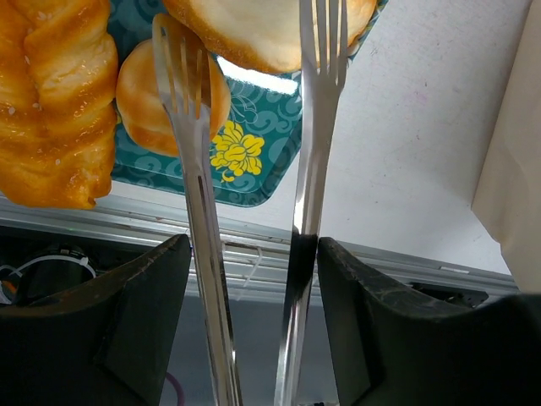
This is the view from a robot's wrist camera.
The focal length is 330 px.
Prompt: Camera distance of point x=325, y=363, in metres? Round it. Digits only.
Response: 0.69

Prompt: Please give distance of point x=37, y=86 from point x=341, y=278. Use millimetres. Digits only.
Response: 210

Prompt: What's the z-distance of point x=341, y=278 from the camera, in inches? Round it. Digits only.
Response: 4

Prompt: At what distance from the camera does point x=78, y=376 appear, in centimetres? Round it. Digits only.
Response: 7

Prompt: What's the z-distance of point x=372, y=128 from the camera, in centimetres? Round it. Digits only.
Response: 32

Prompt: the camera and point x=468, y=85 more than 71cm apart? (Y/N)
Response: N.

